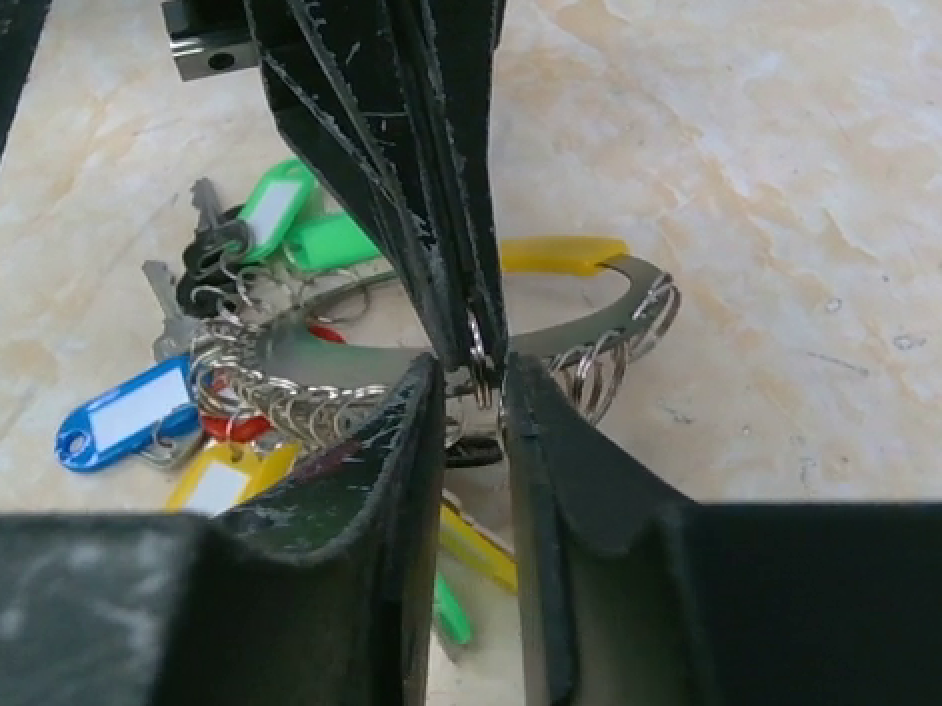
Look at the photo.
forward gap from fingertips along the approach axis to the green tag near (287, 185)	121 millimetres
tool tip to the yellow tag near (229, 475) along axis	17 millimetres
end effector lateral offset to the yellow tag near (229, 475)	left: 74 millimetres
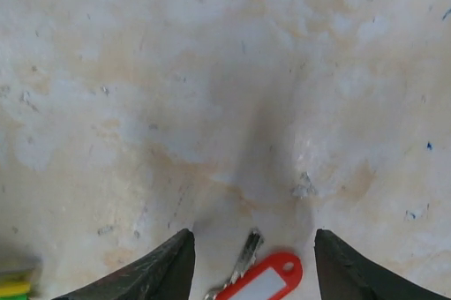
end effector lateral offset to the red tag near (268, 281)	right: 5 millimetres
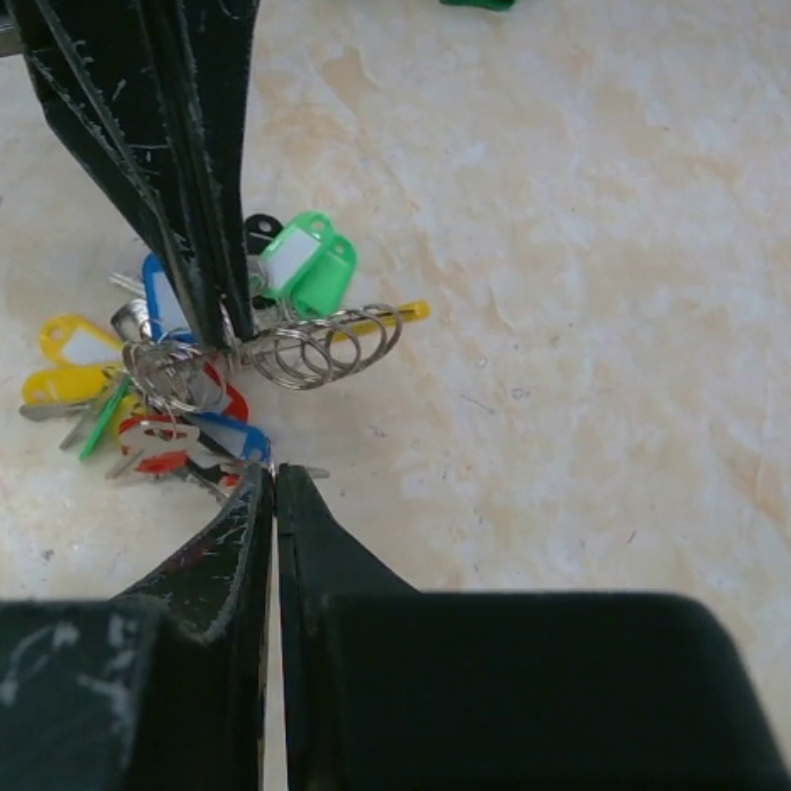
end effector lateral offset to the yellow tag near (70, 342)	left: 91 millimetres
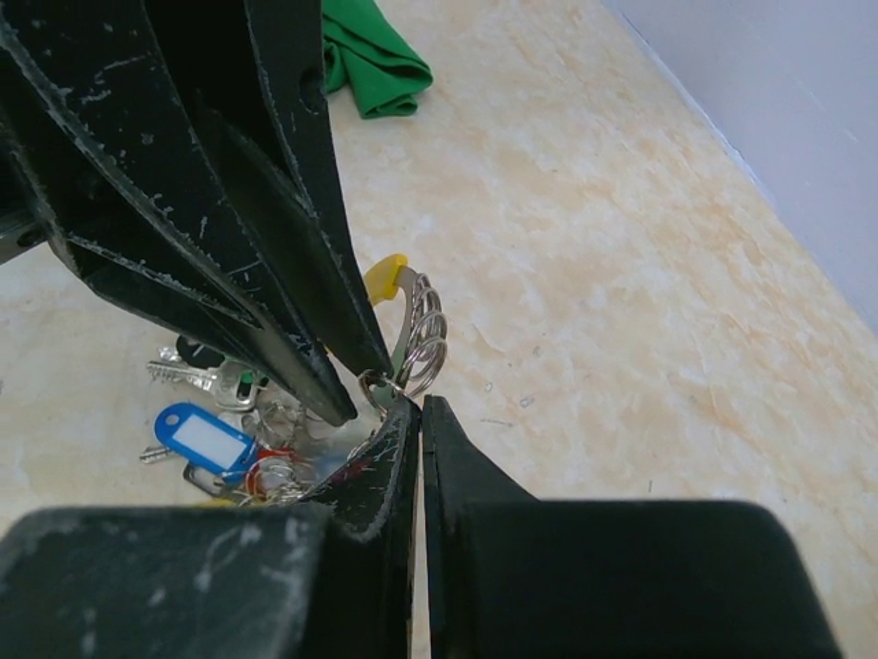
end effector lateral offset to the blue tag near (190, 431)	left: 110 millimetres
